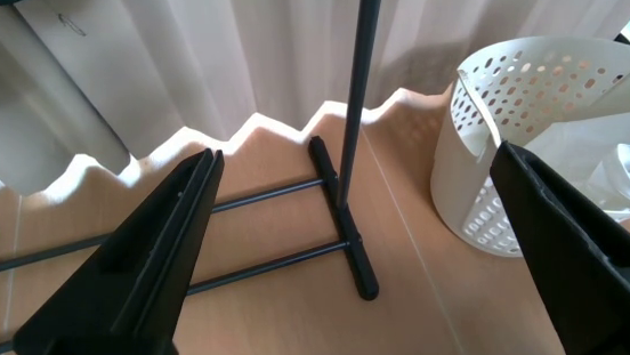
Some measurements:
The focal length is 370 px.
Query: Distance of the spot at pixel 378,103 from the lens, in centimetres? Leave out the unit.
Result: 101.0
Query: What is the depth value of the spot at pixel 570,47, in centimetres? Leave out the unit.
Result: 72.1
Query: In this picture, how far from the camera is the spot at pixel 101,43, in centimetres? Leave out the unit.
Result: 61.6
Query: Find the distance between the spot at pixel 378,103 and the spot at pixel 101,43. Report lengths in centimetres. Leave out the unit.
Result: 65.2
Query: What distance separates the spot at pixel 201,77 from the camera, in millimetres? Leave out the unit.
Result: 720
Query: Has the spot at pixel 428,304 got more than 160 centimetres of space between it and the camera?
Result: no
